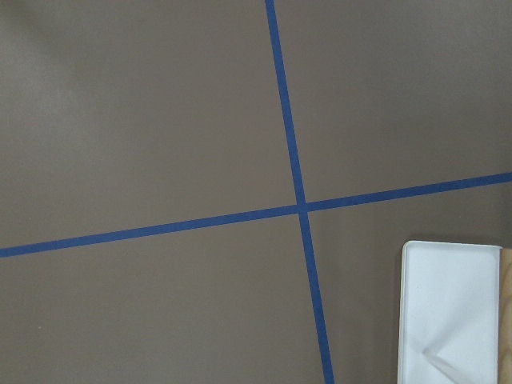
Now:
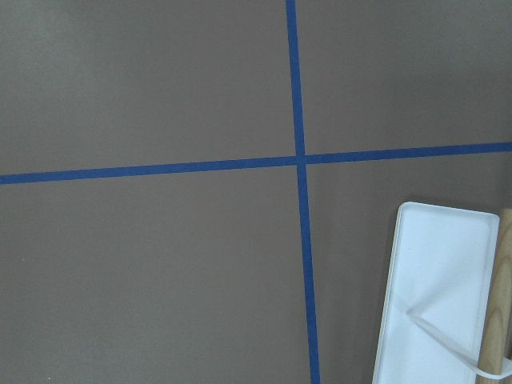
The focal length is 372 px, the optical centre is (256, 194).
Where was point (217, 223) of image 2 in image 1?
[225, 277]
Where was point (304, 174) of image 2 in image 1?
[306, 222]
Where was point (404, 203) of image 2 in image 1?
[407, 242]
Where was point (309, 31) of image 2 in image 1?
[298, 86]
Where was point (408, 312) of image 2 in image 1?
[424, 352]
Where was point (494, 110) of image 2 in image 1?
[485, 143]
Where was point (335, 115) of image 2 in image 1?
[331, 162]
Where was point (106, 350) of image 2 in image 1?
out of view
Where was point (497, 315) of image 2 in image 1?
[509, 356]
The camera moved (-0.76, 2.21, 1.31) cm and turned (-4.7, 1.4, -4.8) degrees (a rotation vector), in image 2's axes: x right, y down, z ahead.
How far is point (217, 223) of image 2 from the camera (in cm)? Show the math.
Same point in image 1: (225, 277)
Lens distortion: small
Corrected for the turn = (225, 277) rotated by (4.7, -1.4, 4.8) degrees = (211, 242)
Disparity in y = 242 - 223 = 19 px
Pixels from centre = 242 - 194 = 48 px
Depth = (focal length * move down - pixels from centre * move ahead) / disparity = (372 * 2.21 - 48 * 1.31) / 19 = (822.12 - 62.88) / 19 = 759.24 / 19 = 40.0 cm
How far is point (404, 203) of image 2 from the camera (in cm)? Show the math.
Same point in image 1: (407, 242)
Lens distortion: small
Corrected for the turn = (407, 242) rotated by (4.7, -1.4, 4.8) degrees = (392, 223)
Disparity in y = 223 - 203 = 20 px
Pixels from centre = 223 - 194 = 29 px
Depth = (focal length * move down - pixels from centre * move ahead) / disparity = (372 * 2.21 - 29 * 1.31) / 20 = (822.12 - 37.99) / 20 = 784.13 / 20 = 39.2 cm
